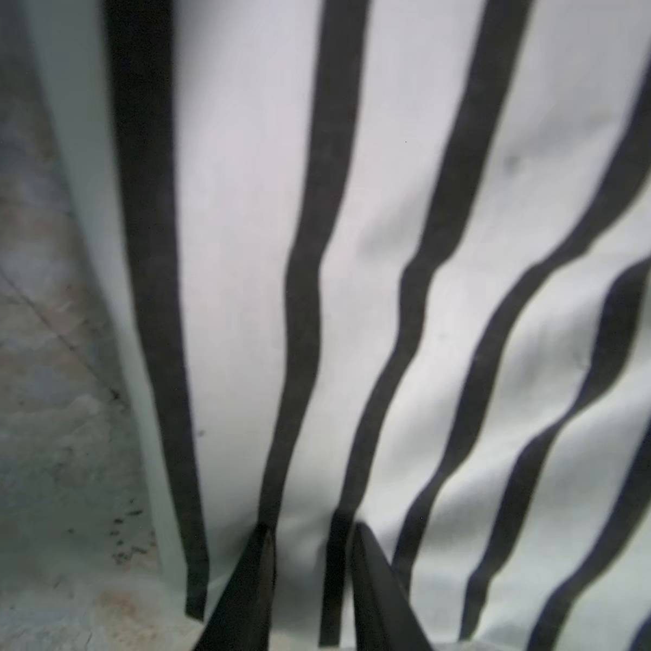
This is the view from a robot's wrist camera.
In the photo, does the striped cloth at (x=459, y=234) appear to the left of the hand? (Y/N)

N

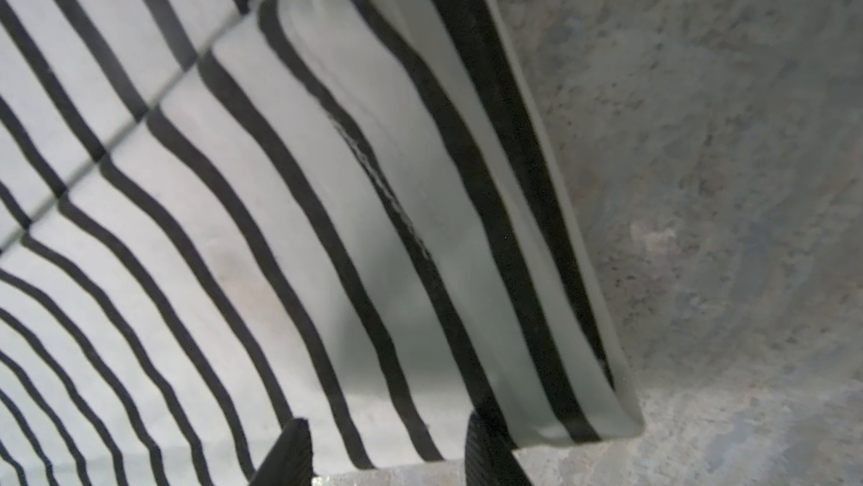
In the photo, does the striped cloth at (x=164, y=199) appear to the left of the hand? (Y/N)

Y

